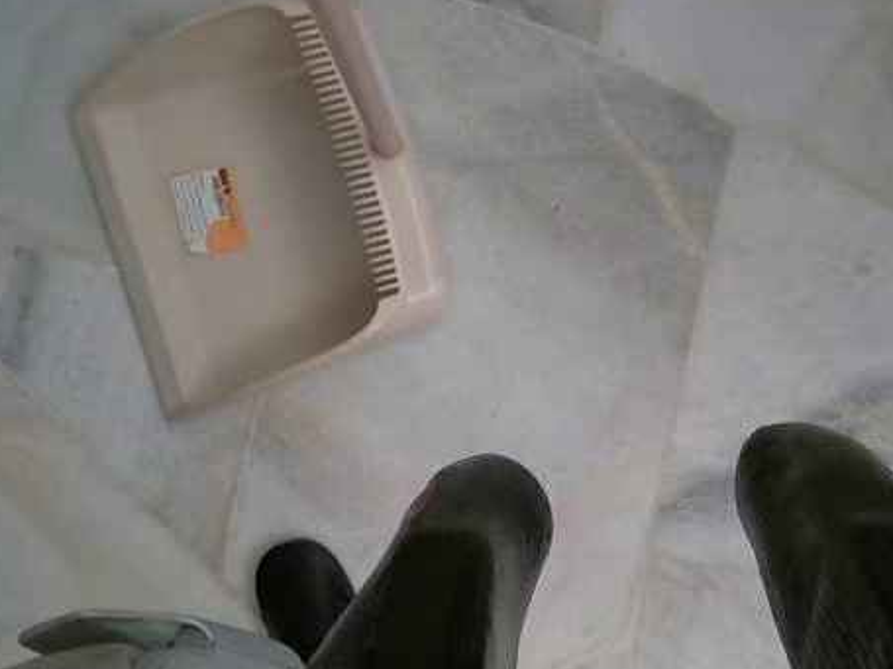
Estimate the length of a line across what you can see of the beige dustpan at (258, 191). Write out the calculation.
Actual span ≈ 25.3 cm
Endpoints: (202, 18), (314, 359)
Span in pixels = √((314 - 202)² + (359 - 18)²) = 359 px
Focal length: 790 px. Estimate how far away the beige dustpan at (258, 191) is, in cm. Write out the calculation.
Depth = focal length × actual span / span in pixels = 790 × 25.3 / 359 = 55.7 cm
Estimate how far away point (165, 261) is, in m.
0.607
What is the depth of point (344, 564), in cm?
63.5
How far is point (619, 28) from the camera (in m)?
0.652
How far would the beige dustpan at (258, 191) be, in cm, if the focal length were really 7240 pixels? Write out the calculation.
Depth = focal length × actual span / span in pixels = 7240 × 25.3 / 359 = 510.2 cm
